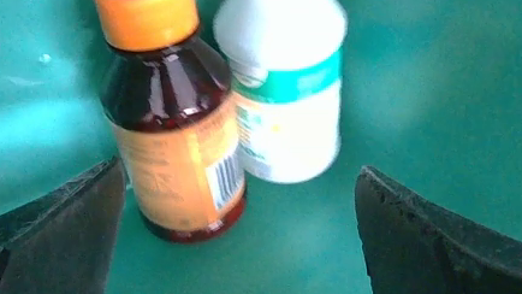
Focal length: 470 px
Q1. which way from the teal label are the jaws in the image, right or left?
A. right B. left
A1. B. left

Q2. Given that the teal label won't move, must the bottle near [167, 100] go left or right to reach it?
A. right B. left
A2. A. right

